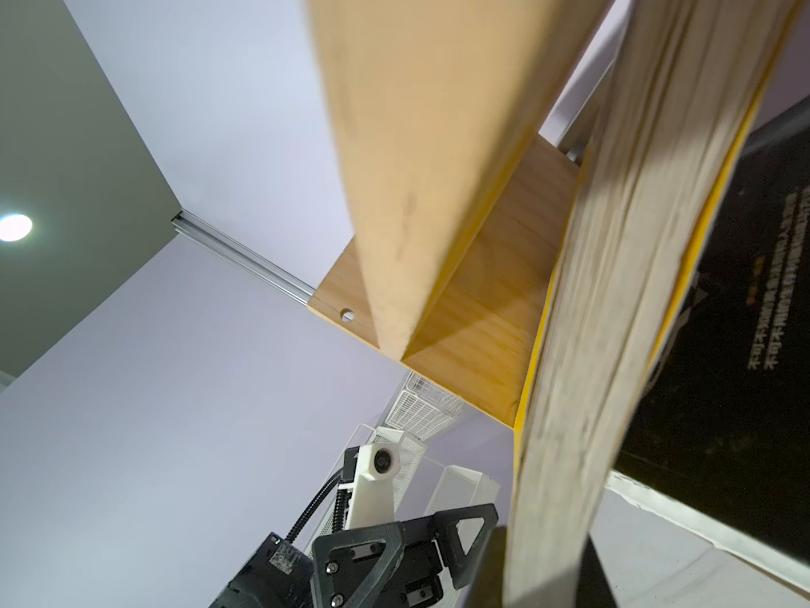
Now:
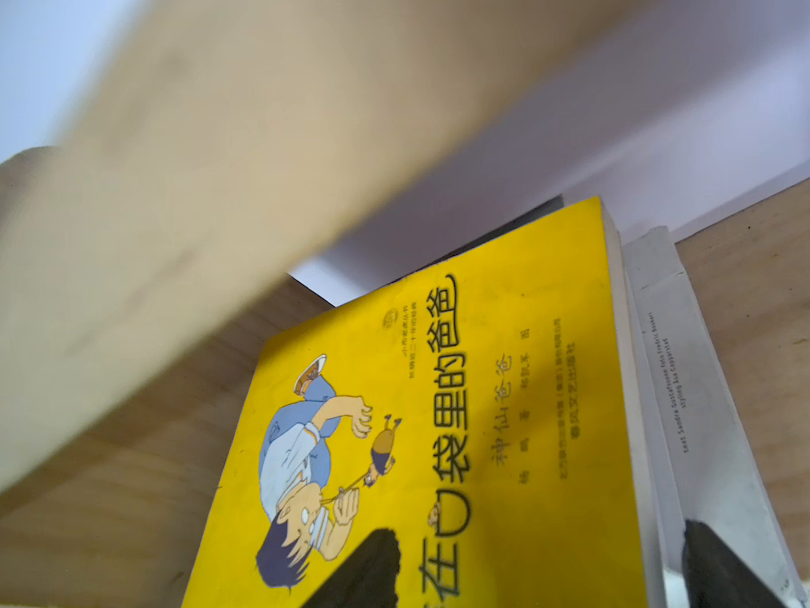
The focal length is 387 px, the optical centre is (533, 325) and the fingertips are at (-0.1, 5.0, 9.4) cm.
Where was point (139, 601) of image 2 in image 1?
[497, 410]
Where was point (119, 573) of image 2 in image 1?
[487, 389]
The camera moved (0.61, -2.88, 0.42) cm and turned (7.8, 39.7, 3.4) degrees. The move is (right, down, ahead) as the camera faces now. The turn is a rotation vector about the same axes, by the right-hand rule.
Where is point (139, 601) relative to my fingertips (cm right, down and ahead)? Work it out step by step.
In image 1: (497, 410)
Lens distortion: small, but non-square pixels can throw off triangulation
Depth ≈ 17.7 cm
Right of the camera ≈ -18.1 cm
Down from the camera ≈ 11.9 cm
Offset = (right, down, depth) − fingertips = (-18.1, 11.9, 17.7) − (-0.1, 5.0, 9.4) = (-18.0, 6.9, 8.3) cm
Between the fingers? no
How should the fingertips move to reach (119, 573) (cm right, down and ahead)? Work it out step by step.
In image 1: (487, 389)
Lens distortion: small, but non-square pixels can throw off triangulation
Depth ≈ 17.5 cm
Right of the camera ≈ -18.8 cm
Down from the camera ≈ 10.6 cm
Offset = (right, down, depth) − fingertips = (-18.8, 10.6, 17.5) − (-0.1, 5.0, 9.4) = (-18.7, 5.6, 8.1) cm
Between the fingers? no
